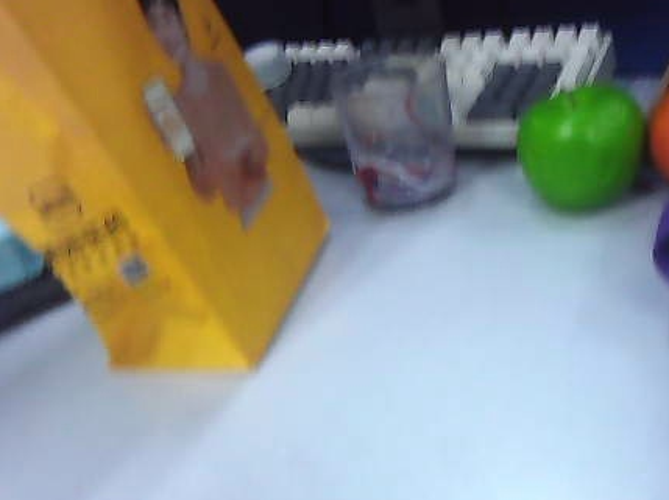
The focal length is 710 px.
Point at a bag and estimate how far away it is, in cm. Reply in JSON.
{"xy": [111, 167], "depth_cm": 31.1}
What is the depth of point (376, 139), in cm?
47.5
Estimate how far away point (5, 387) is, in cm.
41.5
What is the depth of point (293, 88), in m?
0.625
